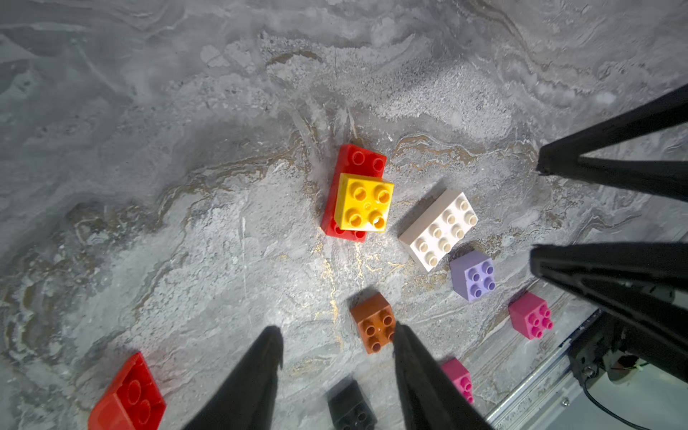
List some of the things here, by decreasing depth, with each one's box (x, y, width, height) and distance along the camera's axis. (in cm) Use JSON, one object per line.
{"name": "pink toy brick", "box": [509, 292, 45, 47], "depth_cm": 25.1}
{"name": "purple toy brick", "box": [450, 250, 46, 52], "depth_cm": 21.4}
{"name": "black toy brick", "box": [328, 381, 49, 49], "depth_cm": 20.7}
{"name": "orange toy brick", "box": [350, 293, 46, 61], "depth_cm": 19.7}
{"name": "white toy brick", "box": [399, 190, 79, 82], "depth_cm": 19.7}
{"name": "red toy brick", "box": [321, 144, 66, 99], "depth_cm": 16.8}
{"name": "yellow toy brick", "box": [334, 173, 60, 58], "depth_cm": 15.4}
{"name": "red toy brick", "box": [88, 352, 78, 78], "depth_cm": 15.2}

